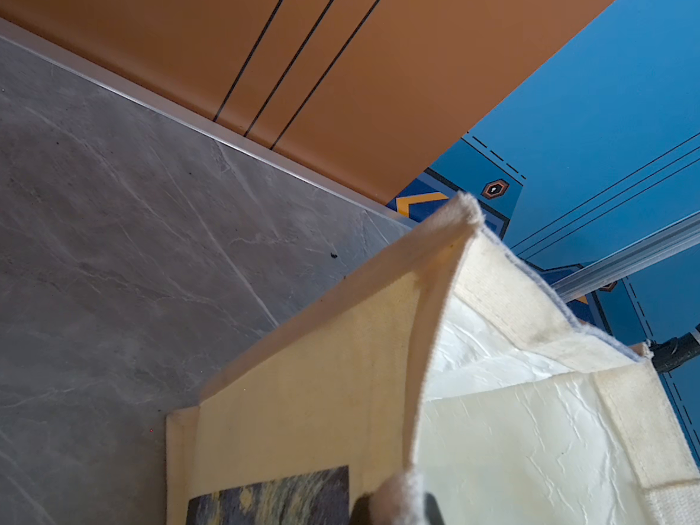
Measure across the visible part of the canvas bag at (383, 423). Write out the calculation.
True span ≈ 34.2 cm
Opposite edges: (167, 423), (679, 425)
Span in the image = √((679 - 167)² + (425 - 423)²) = 512 px
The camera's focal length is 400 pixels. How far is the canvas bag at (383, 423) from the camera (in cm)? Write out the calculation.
Depth = focal length × true span / span in the image = 400 × 34.2 / 512 = 26.7 cm
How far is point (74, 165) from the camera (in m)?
0.324
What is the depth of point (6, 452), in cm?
23.4
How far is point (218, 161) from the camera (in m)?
0.427
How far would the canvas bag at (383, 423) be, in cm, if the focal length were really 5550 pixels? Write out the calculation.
Depth = focal length × true span / span in the image = 5550 × 34.2 / 512 = 370.7 cm
